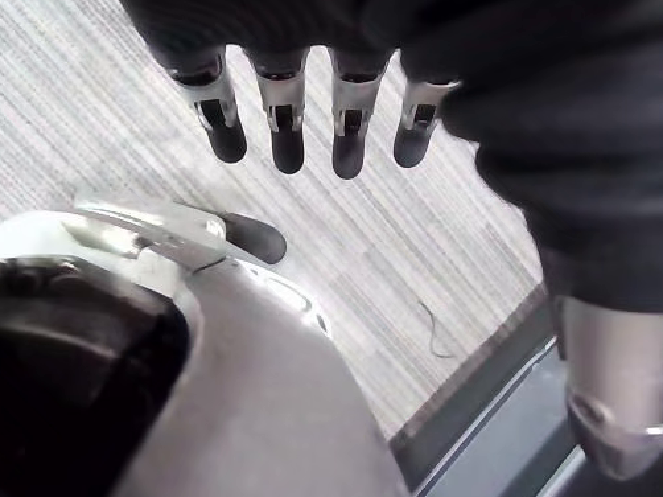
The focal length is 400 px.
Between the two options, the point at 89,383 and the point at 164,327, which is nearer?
the point at 89,383

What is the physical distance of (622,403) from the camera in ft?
0.264

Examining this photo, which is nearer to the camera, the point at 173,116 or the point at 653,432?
the point at 653,432

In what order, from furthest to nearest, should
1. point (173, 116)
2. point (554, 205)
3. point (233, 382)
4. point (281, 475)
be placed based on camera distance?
point (173, 116)
point (233, 382)
point (281, 475)
point (554, 205)

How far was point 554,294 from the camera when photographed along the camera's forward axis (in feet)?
0.268

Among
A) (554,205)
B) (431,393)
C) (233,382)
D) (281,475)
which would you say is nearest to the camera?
(554,205)

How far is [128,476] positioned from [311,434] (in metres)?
0.050

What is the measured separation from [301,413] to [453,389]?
1.877ft

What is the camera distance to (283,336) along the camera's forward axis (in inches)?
6.57

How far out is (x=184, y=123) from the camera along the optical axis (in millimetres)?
562

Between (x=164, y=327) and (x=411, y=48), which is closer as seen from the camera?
(x=411, y=48)

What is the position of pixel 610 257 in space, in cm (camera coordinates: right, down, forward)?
(4.6, 0.1, 6.6)

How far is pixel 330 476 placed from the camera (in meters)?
0.105

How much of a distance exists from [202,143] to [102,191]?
5.87 inches

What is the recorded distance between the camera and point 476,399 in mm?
561

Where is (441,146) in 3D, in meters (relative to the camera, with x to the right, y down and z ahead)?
(0.171, -0.158, 0.626)

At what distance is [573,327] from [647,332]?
0.012 m

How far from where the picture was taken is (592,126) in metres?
0.054

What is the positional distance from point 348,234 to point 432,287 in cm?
15.8

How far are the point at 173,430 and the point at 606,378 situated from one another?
0.096 metres

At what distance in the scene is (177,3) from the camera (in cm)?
8.2

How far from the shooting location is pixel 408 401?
2.019 ft

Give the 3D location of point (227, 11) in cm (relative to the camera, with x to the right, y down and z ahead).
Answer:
(-2.1, -4.8, 8.3)
